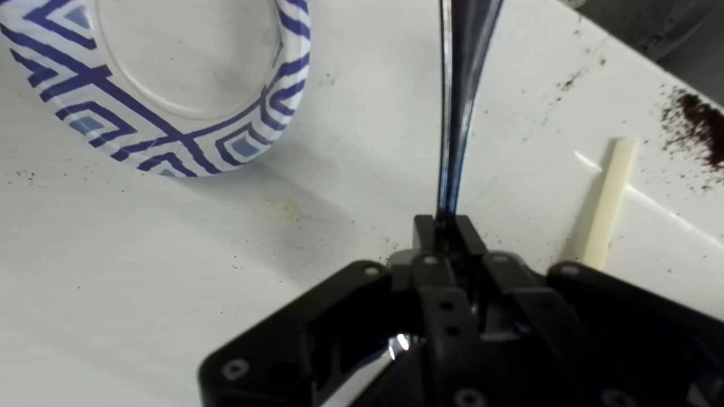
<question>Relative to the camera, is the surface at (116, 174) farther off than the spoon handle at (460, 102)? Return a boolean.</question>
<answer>True</answer>
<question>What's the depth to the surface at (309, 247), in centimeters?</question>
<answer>It's 27 centimeters away.</answer>
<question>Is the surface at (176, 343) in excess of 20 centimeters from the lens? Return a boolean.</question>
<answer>True</answer>
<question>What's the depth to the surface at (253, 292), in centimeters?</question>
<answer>Depth: 30 centimeters.</answer>
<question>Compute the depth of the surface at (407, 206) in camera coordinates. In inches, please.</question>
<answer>Depth: 10 inches.</answer>
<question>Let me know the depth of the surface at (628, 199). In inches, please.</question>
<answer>Roughly 9 inches from the viewpoint.</answer>
